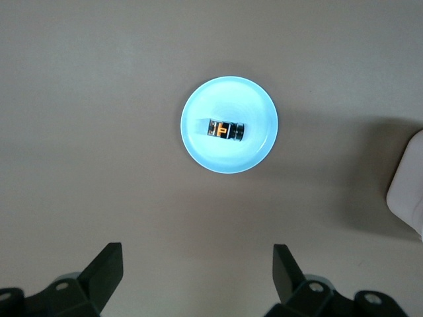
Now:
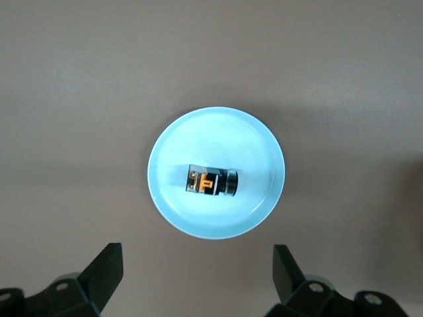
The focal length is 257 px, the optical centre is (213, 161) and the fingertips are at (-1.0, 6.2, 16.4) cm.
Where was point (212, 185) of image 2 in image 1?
[226, 131]
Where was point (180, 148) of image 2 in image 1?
[203, 106]
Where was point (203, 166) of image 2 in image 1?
[220, 120]
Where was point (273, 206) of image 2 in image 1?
[268, 151]
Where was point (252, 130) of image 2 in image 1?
[255, 94]
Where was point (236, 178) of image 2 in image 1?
[243, 128]
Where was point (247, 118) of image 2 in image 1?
[252, 85]
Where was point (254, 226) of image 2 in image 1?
[254, 165]
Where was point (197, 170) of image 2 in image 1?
[216, 121]
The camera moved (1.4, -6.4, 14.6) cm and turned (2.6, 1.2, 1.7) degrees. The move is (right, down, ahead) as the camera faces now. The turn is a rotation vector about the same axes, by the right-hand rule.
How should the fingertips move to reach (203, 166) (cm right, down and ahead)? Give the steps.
In image 1: (220, 120)
Lens distortion: small
Without the rotation = (220, 120) rotated by (-2.6, -1.2, -1.7) degrees = (214, 132)
Parallax in y = 132 - 166 = -34 px
Pixels from centre = 132 - 161 = -29 px
Depth = (focal length * move down - pixels from centre * move ahead) / parallax = (257 * (-6.4) - (-29) * 14.6) / (-34) = (-1644.8 - (-423.4)) / (-34) = -1221.4 / (-34) = 35.9 cm
Right of the camera = (x - centre x) * depth / focal length = (203 - 213) * 35.9 / 257 = -1.4 cm
Down from the camera = (y - centre y) * depth / focal length = (166 - 161) * 35.9 / 257 = 0.7 cm
From the fingertips = (right, down, depth) - fingertips = (-1.4, 0.7, 35.9) - (-1.0, 6.2, 16.4) = (-0.4, -5.5, 19.5) cm
Would closing now pinch that exact spot? no
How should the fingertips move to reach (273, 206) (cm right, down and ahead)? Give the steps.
In image 1: (268, 151)
Lens distortion: small
Without the rotation = (268, 151) rotated by (-2.6, -1.2, -1.7) degrees = (262, 161)
Parallax in y = 161 - 206 = -45 px
Pixels from centre = 161 - 161 = 0 px
Depth = (focal length * move down - pixels from centre * move ahead) / parallax = (257 * (-6.4) - 0 * 14.6) / (-45) = (-1644.8 - 0) / (-45) = -1644.8 / (-45) = 36.6 cm
Right of the camera = (x - centre x) * depth / focal length = (273 - 213) * 36.6 / 257 = 8.5 cm
Down from the camera = (y - centre y) * depth / focal length = (206 - 161) * 36.6 / 257 = 6.4 cm
From the fingertips = (right, down, depth) - fingertips = (8.5, 6.4, 36.6) - (-1.0, 6.2, 16.4) = (9.5, 0.2, 20.2) cm
Would closing now pinch that exact spot? no
